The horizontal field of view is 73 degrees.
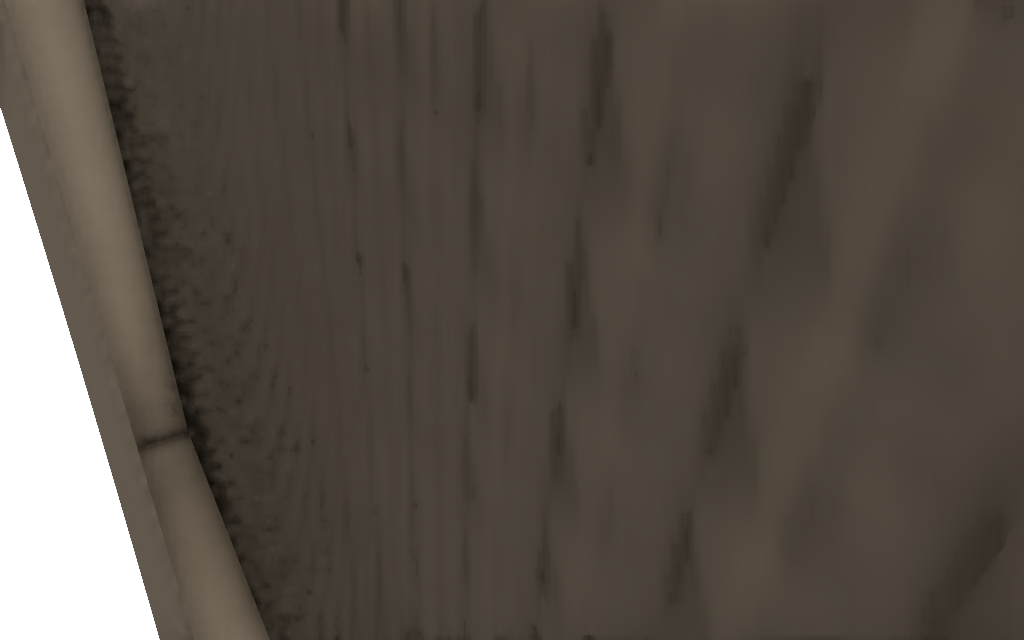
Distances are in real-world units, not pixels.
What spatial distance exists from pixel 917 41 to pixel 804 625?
0.345 ft

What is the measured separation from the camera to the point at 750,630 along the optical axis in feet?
0.485

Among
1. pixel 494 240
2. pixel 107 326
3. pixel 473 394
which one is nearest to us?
pixel 494 240

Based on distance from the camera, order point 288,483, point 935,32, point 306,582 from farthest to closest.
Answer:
point 306,582 → point 288,483 → point 935,32

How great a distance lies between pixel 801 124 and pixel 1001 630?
81mm

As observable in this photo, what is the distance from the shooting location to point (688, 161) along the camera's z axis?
0.130 metres

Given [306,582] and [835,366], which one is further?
[306,582]

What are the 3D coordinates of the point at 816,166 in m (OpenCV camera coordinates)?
(0.048, -0.024, 0.108)

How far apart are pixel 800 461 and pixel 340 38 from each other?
21.7 cm

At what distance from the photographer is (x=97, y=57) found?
1097mm

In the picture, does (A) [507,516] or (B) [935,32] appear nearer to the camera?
(B) [935,32]

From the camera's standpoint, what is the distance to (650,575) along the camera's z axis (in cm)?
17.4

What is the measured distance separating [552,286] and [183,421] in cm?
149.8

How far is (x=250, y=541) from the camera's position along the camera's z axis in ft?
3.182

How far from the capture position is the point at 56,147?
3.683 feet

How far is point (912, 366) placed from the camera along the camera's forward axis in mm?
103

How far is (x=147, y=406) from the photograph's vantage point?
55.75 inches

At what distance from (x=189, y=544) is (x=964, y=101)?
1386 millimetres

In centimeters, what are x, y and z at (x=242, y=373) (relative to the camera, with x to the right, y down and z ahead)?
(-25.4, 5.0, 65.1)

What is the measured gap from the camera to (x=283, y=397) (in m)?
0.514

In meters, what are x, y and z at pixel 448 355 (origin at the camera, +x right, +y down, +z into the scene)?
(-0.022, 0.013, 0.244)

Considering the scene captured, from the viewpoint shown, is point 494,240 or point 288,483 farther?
point 288,483

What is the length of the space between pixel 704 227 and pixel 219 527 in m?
1.346
